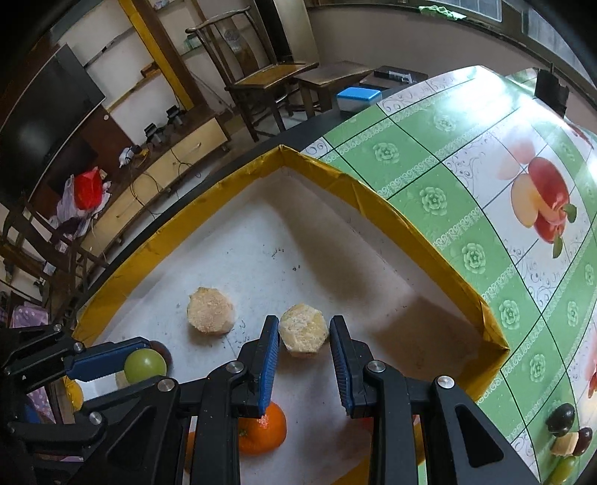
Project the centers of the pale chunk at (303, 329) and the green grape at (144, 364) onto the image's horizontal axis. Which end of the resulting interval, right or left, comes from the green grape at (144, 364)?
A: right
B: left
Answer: B
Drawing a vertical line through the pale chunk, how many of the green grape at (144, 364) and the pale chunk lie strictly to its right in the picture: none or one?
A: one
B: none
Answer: B
